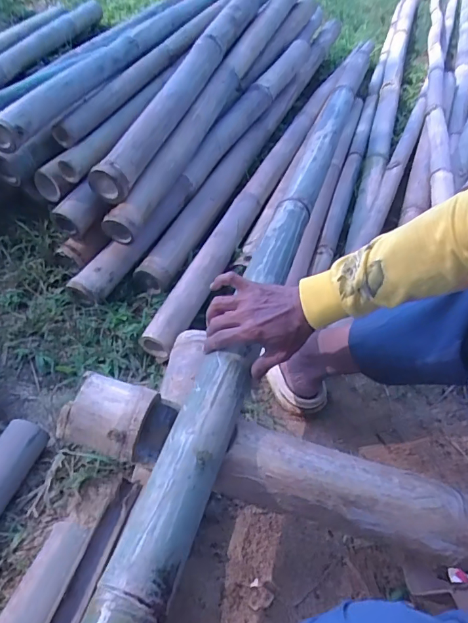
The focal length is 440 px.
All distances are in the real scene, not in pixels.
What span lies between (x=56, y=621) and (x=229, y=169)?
0.971 m

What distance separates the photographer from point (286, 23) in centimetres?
118.2

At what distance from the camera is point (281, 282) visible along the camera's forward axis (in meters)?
0.691

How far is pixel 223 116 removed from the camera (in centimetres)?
106.4

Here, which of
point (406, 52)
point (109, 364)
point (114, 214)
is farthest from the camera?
point (406, 52)

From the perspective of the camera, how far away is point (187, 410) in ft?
1.651

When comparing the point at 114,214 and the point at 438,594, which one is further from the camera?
the point at 114,214

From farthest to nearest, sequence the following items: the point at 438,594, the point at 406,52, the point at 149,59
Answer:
the point at 406,52 → the point at 149,59 → the point at 438,594

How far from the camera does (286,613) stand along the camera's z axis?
0.552m

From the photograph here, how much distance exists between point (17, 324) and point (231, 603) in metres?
0.607

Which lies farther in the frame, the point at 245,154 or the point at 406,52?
the point at 406,52

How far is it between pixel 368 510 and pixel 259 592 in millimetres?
183

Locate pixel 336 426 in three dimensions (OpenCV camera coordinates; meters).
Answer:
(0.177, 0.199, 0.752)

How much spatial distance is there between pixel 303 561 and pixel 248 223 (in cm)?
68.6

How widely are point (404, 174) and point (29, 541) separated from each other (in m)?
1.092

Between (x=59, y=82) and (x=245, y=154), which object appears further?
(x=245, y=154)

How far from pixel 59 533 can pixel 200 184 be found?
0.799 meters

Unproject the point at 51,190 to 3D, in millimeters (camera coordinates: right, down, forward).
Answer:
(-391, -259, 932)

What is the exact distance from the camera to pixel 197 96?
3.269ft

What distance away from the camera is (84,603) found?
1.533ft

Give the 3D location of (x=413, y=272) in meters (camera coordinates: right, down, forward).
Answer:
(0.181, -0.039, 0.439)

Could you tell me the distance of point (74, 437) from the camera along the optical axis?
51.6 cm

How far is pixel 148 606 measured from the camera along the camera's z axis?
1.195ft
